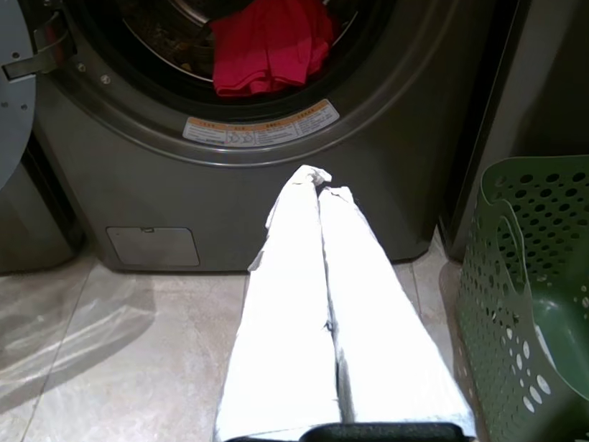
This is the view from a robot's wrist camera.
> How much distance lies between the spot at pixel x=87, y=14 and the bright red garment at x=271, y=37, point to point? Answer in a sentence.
The distance from the spot at pixel x=87, y=14 to the bright red garment at x=271, y=37 is 0.274 metres.
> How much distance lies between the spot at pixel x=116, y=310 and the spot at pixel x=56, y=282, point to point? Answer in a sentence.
The distance of the spot at pixel x=116, y=310 from the spot at pixel x=56, y=282 is about 0.162 metres.
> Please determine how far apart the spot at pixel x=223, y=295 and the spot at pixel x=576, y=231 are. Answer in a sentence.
distance from the spot at pixel x=223, y=295 to the spot at pixel x=576, y=231 is roughly 0.636 metres
